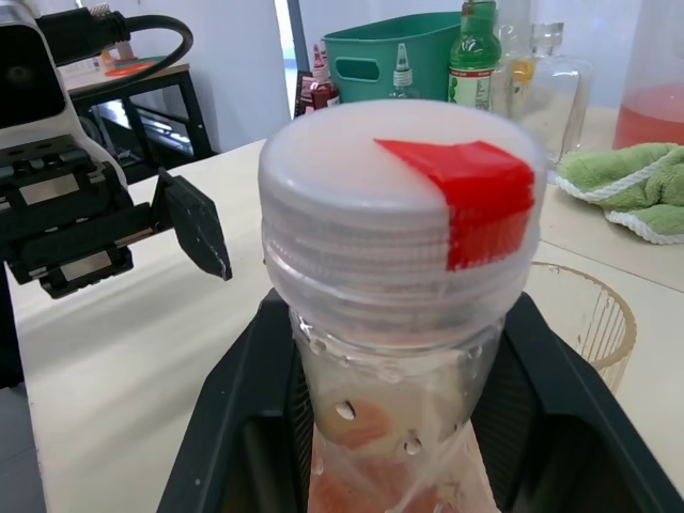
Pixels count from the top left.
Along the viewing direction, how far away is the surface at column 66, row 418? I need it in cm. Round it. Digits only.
26

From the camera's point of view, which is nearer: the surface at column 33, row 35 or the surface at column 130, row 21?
surface at column 33, row 35

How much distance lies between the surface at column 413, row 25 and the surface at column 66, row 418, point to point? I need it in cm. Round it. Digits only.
72

